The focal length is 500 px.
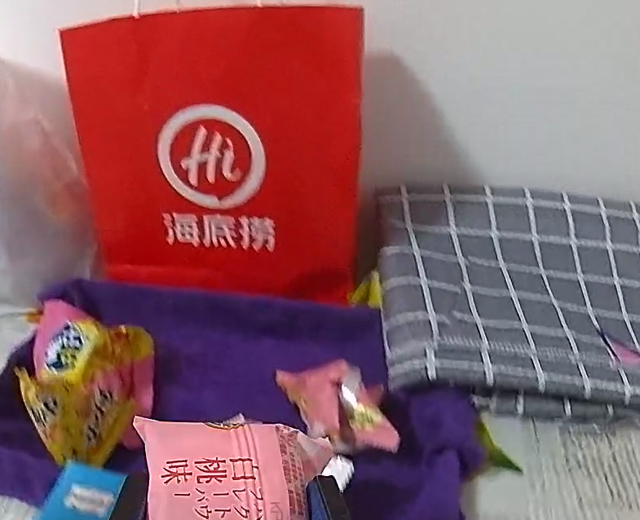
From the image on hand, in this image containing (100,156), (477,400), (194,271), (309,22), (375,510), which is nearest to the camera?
(375,510)

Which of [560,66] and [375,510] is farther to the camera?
[560,66]

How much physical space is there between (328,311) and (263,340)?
0.06 metres

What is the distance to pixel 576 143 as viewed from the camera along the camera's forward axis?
0.48 m

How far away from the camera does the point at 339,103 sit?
0.35 metres

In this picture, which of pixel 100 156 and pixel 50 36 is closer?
pixel 100 156

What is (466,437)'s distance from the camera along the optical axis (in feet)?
0.96

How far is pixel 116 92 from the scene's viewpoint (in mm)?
353

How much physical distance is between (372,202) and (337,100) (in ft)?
0.57

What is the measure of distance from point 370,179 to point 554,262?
7.90 inches

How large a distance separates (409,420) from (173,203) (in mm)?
253

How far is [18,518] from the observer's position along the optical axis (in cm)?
24.8

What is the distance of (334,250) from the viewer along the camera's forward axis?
16.25 inches

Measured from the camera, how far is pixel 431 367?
334 millimetres

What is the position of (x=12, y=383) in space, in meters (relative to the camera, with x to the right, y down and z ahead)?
(-0.231, 0.087, 0.319)

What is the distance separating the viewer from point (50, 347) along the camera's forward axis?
0.32m

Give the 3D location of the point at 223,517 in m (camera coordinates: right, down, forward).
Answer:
(-0.019, 0.053, 0.092)

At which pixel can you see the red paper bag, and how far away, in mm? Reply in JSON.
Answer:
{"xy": [222, 148], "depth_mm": 372}
